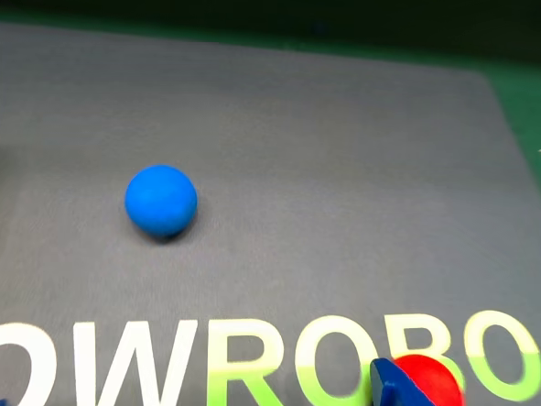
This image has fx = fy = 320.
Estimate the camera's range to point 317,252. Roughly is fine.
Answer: Somewhere near 0.16 m.
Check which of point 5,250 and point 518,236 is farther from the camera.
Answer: Point 518,236 is further away.
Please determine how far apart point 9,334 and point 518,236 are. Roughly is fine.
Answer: 0.25 m
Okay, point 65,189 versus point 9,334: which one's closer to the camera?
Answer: point 9,334
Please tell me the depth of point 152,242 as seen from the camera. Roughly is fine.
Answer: 0.15 m.
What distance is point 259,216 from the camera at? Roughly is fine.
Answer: The depth is 0.16 m.
